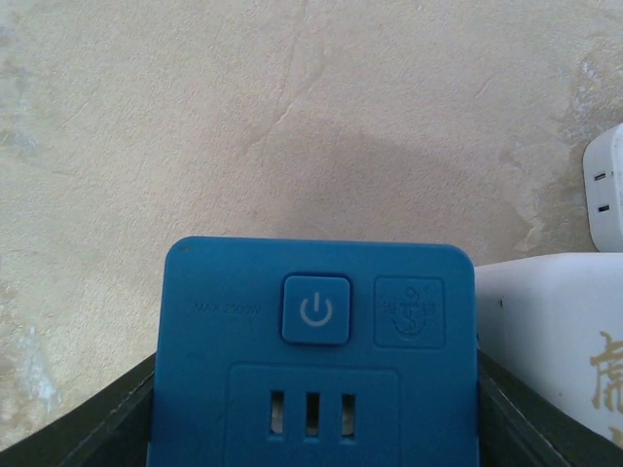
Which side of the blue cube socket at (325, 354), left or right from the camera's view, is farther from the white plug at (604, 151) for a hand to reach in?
Left
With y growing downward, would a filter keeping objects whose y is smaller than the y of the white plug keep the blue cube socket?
No
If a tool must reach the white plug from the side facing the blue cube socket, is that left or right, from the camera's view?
Left
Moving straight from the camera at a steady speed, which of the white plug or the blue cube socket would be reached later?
The white plug
